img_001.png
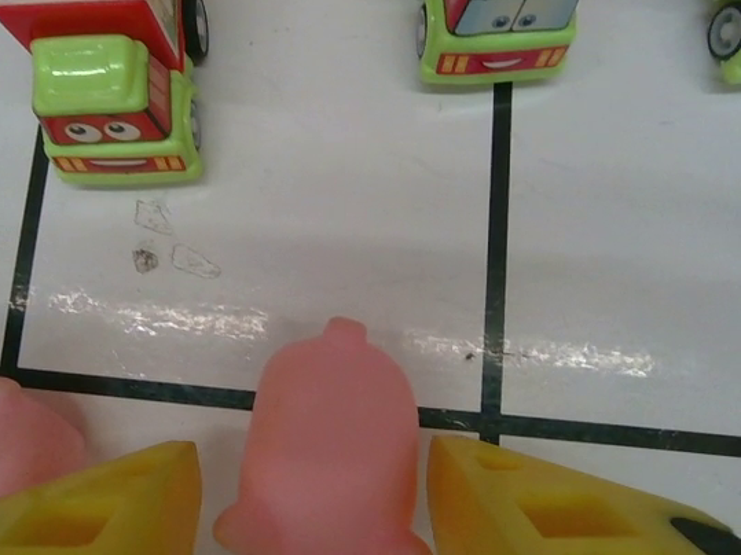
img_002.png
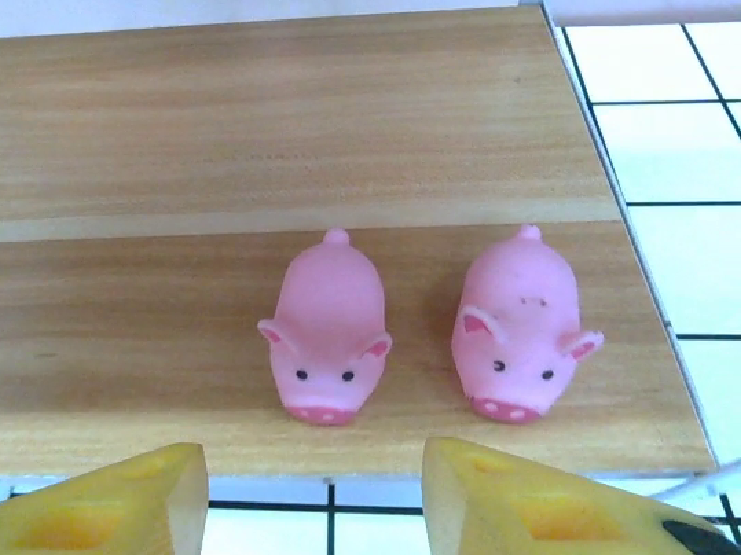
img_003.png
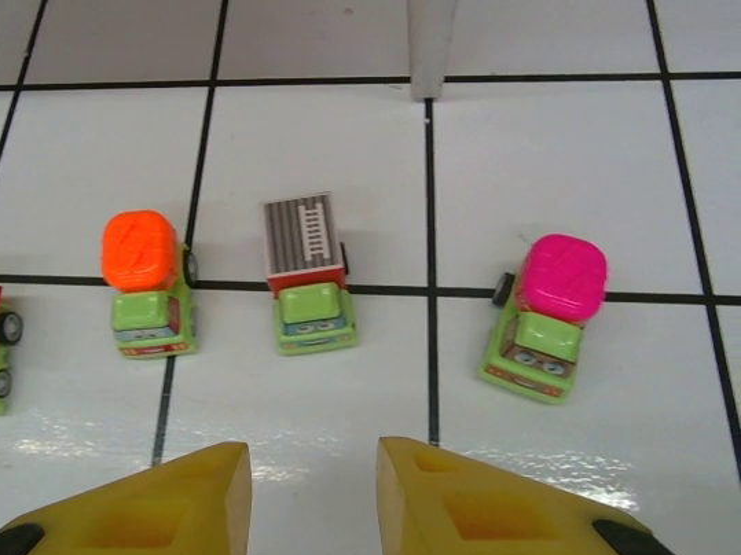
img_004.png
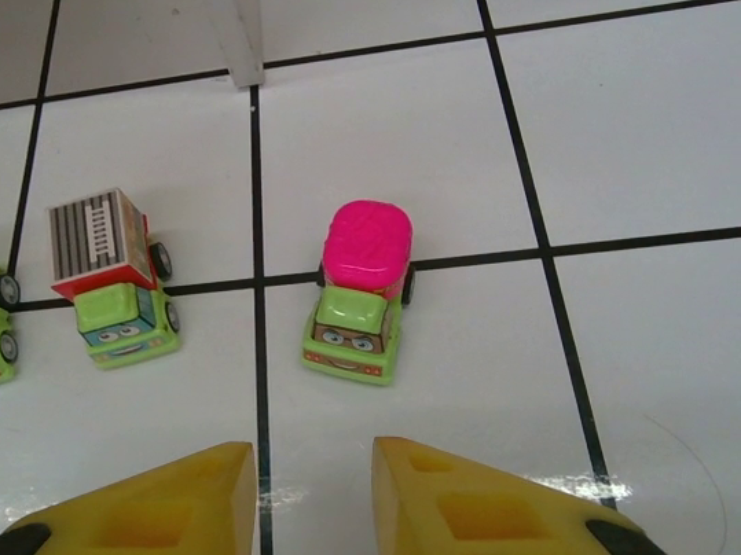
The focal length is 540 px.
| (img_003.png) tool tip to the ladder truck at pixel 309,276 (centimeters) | 9.4 |
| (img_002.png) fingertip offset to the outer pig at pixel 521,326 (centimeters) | right by 5.1, then up by 0.2, then forward by 4.3 |
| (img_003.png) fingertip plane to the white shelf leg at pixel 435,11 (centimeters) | 14.4 |
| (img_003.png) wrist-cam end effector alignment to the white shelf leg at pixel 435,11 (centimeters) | right by 4.5, then up by 6.9 |
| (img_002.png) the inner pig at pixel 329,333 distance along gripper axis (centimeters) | 4.5 |
